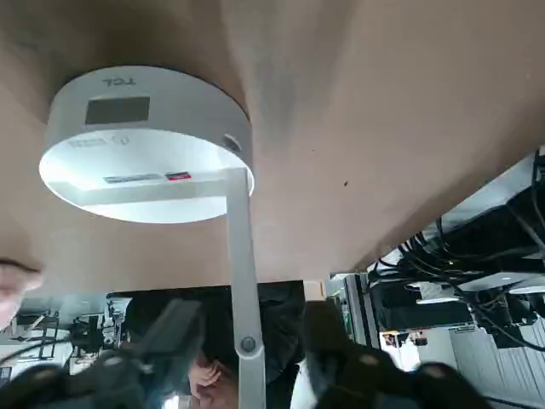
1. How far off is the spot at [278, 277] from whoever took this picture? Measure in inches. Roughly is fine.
I'd estimate 26 inches.
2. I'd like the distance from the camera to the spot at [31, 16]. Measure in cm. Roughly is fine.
It's roughly 13 centimeters from the lens.
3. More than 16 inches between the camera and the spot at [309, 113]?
no
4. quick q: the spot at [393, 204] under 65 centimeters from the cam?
yes
